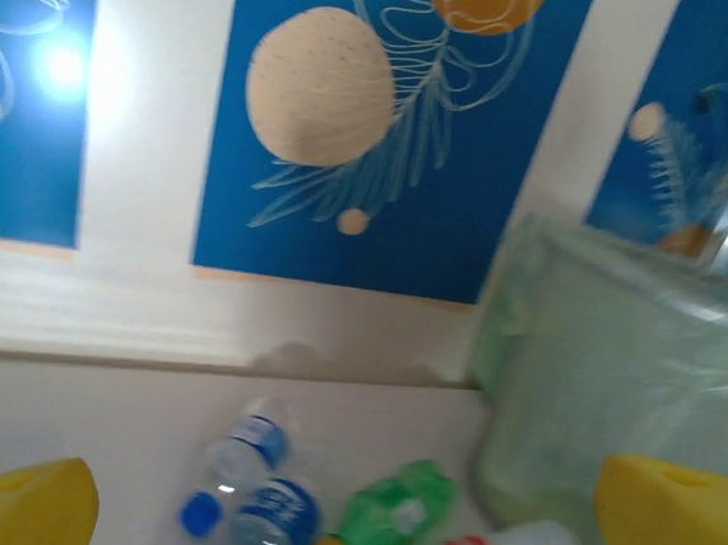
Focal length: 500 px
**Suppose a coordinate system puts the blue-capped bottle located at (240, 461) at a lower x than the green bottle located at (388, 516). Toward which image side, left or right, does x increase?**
right

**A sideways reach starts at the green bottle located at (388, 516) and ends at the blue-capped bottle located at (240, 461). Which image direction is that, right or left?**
left

